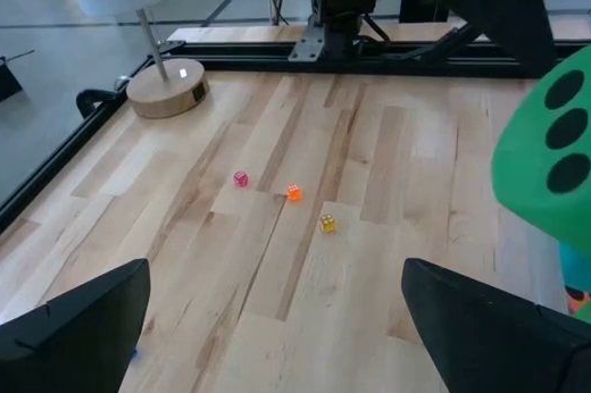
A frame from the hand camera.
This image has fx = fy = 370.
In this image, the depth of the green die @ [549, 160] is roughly 6.1 in.
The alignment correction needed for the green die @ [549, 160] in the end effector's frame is 4.7 in right and 0.8 in up.
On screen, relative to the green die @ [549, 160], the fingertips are lower.
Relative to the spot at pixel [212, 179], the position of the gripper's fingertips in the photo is lower.
